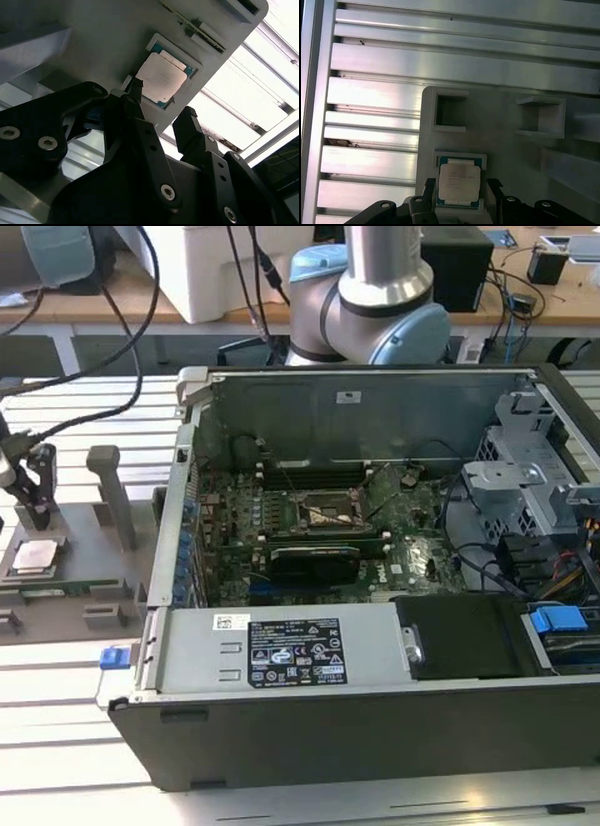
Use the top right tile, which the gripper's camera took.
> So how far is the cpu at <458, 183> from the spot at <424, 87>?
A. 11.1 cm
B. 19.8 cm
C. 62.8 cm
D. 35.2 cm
A
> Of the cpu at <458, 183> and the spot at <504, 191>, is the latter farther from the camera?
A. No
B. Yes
A
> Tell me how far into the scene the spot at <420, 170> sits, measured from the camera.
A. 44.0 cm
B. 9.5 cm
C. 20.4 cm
C
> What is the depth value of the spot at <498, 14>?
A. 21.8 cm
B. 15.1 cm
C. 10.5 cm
A
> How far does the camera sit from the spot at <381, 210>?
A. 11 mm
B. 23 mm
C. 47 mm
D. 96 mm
D
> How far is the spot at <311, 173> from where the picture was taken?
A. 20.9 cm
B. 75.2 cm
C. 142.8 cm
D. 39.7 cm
A
